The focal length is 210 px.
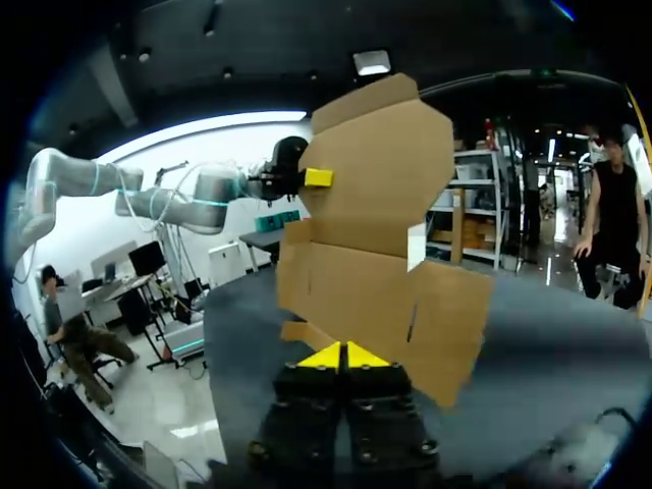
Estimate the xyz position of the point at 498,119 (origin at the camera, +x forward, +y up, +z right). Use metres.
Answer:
(1.591, 1.703, 1.887)

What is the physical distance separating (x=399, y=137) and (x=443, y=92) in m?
3.36

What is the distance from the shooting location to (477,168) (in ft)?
6.96

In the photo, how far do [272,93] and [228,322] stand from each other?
3630mm

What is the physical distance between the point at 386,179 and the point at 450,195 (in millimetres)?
2660

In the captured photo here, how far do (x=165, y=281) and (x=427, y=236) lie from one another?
3.76 meters

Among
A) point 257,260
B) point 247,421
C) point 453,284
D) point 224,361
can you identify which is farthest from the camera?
point 257,260

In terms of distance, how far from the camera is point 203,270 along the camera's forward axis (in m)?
2.64

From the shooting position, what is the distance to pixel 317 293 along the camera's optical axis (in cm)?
33.6

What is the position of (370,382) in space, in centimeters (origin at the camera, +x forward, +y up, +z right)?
(7.1, -4.5, 1.1)

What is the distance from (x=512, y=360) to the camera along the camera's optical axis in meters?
0.21

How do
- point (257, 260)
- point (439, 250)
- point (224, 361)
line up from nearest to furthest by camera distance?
1. point (224, 361)
2. point (439, 250)
3. point (257, 260)

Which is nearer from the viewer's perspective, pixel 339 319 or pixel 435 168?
pixel 435 168

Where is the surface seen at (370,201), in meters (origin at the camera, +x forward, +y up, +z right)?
(0.246, 0.072, 0.035)

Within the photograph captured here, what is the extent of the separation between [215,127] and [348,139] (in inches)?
134.18

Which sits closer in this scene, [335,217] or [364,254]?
[364,254]

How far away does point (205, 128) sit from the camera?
214.7 cm

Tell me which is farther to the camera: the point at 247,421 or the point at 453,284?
the point at 247,421

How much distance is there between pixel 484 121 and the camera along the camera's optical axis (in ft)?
5.20

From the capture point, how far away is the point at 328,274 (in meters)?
0.31

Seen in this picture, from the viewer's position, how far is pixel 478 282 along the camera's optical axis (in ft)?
0.49

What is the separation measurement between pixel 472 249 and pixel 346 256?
267.8 centimetres

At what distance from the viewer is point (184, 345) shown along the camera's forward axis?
4.105 ft
